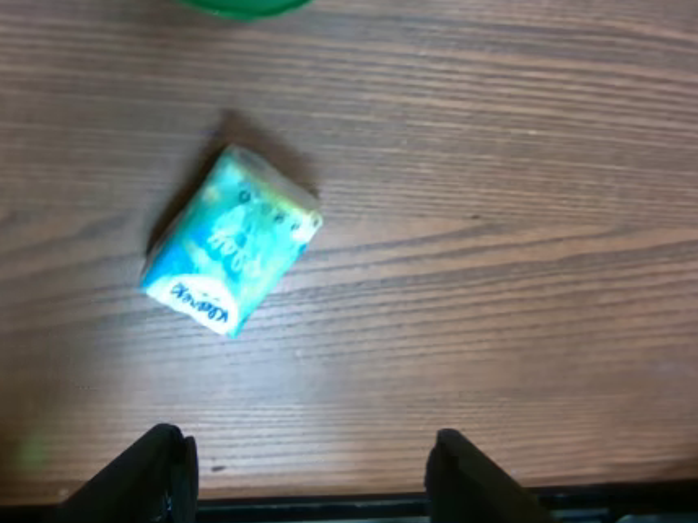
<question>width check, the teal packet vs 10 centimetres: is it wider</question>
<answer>No.</answer>
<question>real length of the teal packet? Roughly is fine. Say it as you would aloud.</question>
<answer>Seven centimetres.</answer>
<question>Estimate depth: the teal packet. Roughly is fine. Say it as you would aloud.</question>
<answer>Twenty-two centimetres.</answer>
